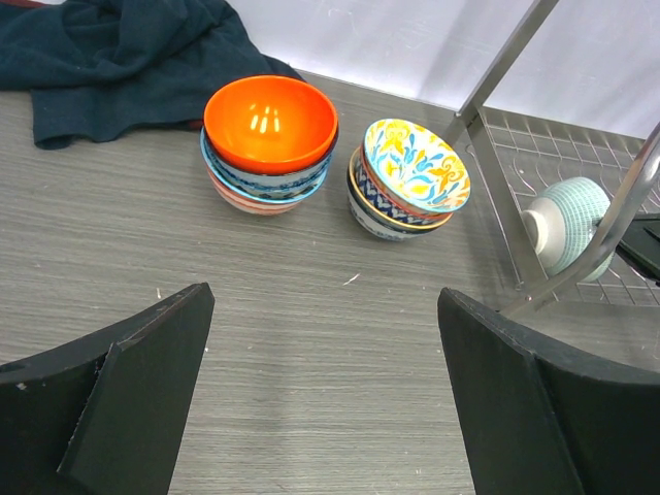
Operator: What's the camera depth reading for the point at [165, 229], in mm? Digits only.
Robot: 390
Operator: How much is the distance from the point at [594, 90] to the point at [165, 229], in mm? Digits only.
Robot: 683
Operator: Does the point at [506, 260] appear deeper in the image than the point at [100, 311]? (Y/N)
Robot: Y
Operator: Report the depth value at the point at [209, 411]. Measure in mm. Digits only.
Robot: 319
